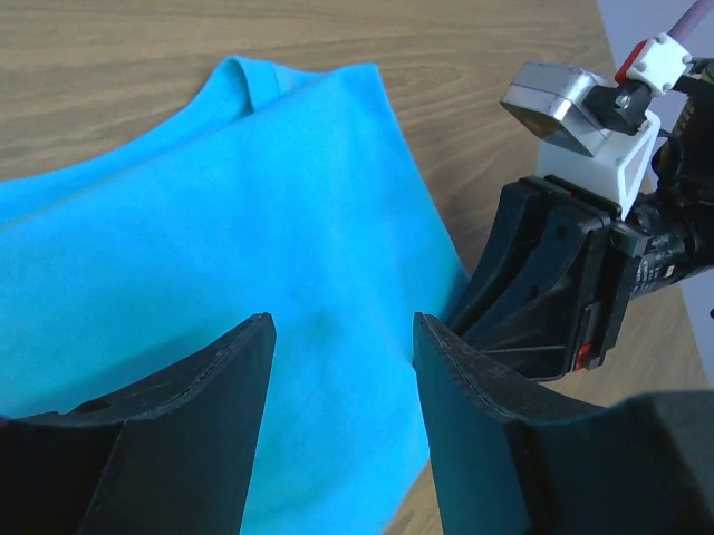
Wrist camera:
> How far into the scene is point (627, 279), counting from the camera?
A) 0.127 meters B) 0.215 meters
B
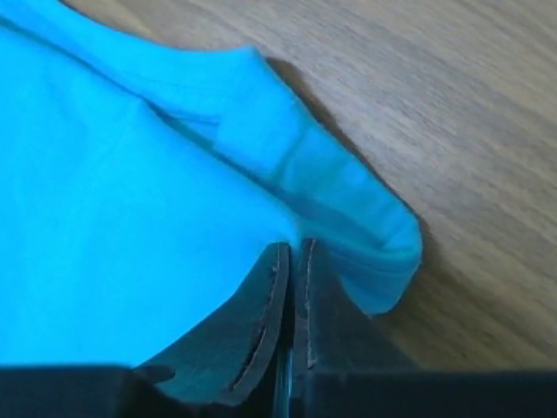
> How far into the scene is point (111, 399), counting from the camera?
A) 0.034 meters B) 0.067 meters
A
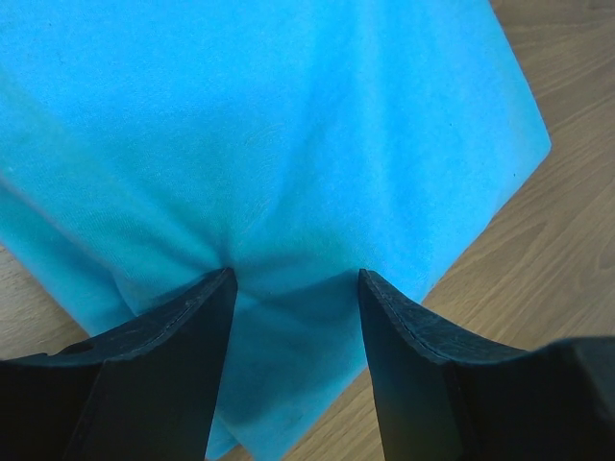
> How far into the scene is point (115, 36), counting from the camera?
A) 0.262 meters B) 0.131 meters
B
